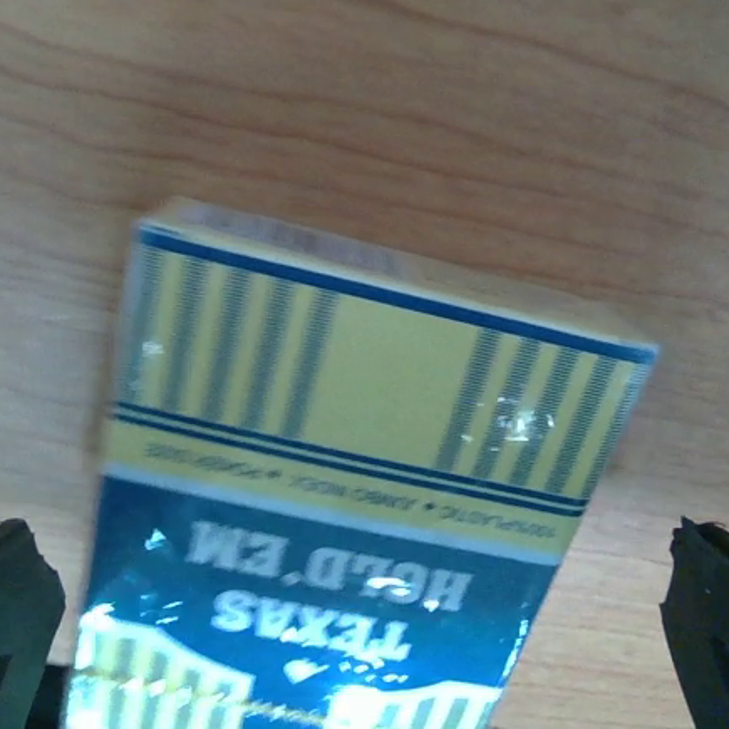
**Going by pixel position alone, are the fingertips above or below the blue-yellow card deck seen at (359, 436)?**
Below

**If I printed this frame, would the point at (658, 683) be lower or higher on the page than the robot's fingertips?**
Lower

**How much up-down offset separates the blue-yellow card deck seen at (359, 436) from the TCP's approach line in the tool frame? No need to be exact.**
Up: 2 centimetres

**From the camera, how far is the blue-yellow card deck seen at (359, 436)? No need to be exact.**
8 centimetres

